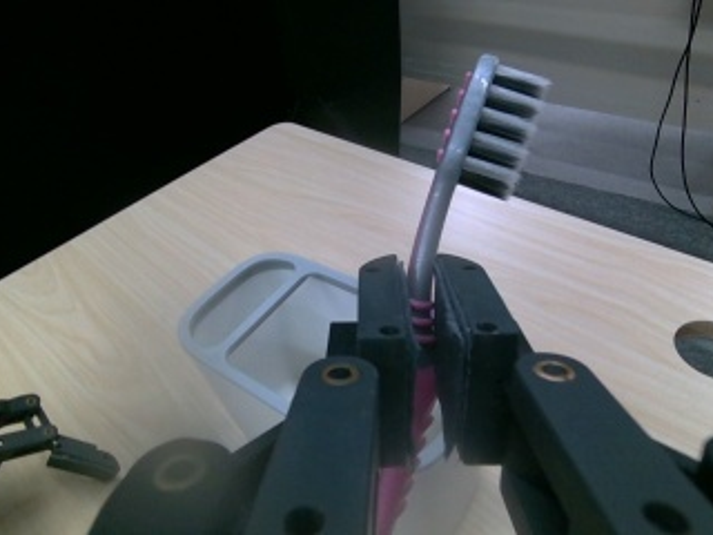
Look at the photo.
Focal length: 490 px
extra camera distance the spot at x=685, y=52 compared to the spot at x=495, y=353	1.07 m
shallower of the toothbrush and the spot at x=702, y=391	The toothbrush
